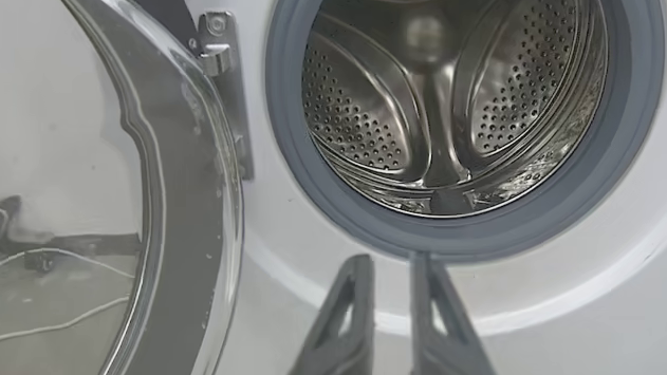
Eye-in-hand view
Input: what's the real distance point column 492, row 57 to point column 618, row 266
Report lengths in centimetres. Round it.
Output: The straight-line distance between point column 492, row 57 and point column 618, row 266 is 42 centimetres.
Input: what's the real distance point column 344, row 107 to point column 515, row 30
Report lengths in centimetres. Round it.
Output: The straight-line distance between point column 344, row 107 and point column 515, row 30 is 28 centimetres.
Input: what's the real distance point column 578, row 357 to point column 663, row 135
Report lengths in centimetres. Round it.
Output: The straight-line distance between point column 578, row 357 and point column 663, row 135 is 25 centimetres.
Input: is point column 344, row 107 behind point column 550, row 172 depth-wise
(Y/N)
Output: Y
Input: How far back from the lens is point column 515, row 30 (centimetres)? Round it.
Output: Relative to the camera, point column 515, row 30 sits at a depth of 78 centimetres.
